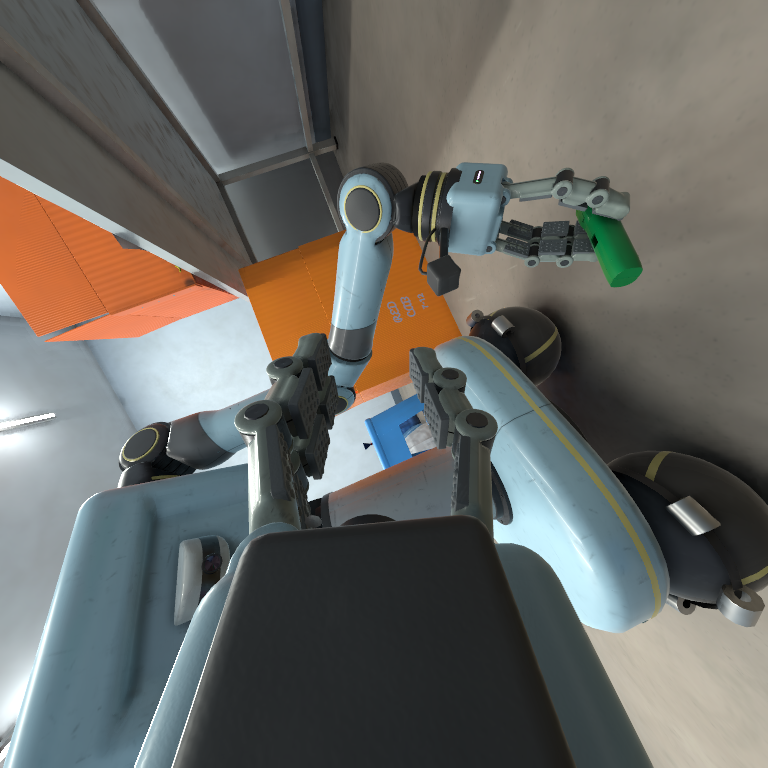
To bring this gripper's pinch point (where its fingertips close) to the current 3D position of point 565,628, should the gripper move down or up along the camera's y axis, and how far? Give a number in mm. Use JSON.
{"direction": "down", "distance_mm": 43}

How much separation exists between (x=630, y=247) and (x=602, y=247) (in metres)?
0.019

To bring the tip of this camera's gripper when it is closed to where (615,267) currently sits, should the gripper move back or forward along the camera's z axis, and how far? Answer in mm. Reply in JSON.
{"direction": "forward", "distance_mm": 82}

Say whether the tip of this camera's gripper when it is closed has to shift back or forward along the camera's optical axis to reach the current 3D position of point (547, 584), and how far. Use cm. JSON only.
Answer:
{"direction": "back", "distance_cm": 9.9}

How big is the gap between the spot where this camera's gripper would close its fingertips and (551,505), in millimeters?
317

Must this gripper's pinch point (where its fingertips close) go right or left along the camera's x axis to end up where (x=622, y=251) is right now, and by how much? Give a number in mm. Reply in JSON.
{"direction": "right", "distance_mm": 206}

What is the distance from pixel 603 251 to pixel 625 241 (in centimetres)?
1.5

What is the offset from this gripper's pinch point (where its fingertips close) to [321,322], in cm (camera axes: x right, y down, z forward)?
(-22.0, -21.7, 84.0)

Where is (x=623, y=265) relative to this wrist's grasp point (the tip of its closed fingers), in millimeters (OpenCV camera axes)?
(203, -92, 78)

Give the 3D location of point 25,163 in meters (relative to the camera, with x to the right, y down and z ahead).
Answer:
(-0.491, -0.302, 0.373)

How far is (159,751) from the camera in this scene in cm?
3.4

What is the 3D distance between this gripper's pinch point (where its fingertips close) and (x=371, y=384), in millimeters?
816

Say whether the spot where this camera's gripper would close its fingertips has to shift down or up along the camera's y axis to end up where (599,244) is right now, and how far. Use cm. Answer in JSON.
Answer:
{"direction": "up", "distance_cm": 11.9}

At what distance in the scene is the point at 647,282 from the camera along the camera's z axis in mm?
373

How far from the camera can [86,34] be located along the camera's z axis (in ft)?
2.313

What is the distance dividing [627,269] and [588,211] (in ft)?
0.255

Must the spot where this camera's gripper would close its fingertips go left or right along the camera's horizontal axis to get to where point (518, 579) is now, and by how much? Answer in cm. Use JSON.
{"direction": "right", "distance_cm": 2.9}

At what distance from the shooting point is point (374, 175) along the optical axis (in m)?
0.267

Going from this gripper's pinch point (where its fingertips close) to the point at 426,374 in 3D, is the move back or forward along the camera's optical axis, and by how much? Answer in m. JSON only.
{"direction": "back", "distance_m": 0.019}

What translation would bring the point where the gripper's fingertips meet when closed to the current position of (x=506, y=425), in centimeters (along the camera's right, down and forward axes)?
(17.6, 6.3, 23.1)
